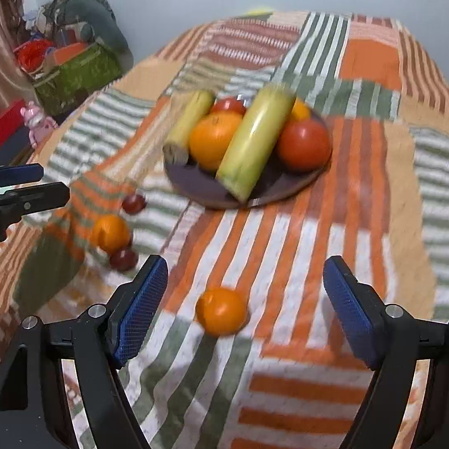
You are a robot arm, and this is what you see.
The large red fruit at (304, 142) measures 51 mm across.
The depth of the striped patchwork cloth at (419, 210) is 193 mm.
The tomato at (227, 105) has a depth from the camera of 291 mm.
In this image, the depth of the dark purple plate at (277, 184) is roughly 236 mm.
